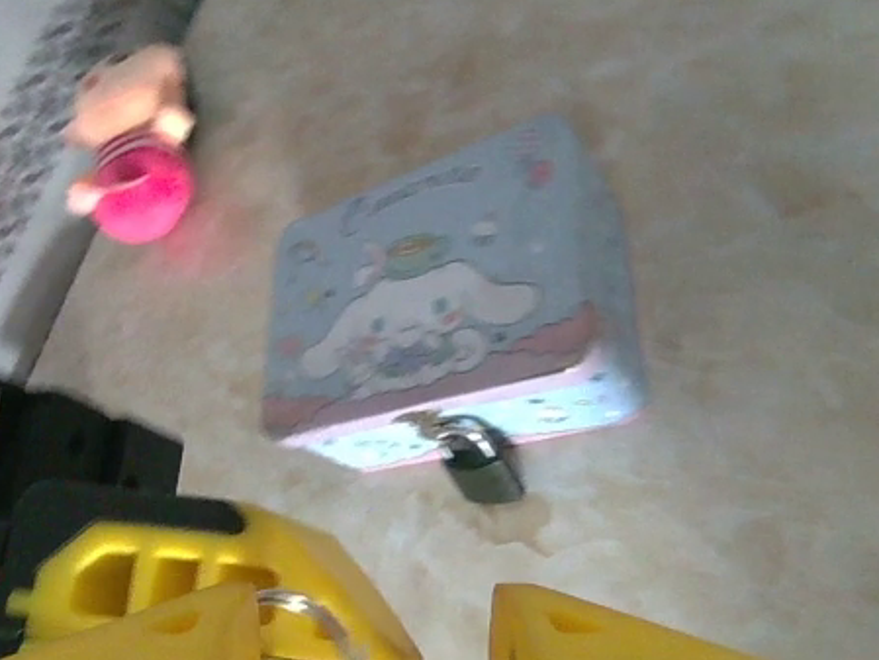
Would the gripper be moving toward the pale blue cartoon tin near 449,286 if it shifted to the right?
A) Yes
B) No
A) Yes

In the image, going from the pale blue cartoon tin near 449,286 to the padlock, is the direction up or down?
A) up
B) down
B) down

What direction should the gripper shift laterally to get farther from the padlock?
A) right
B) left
B) left

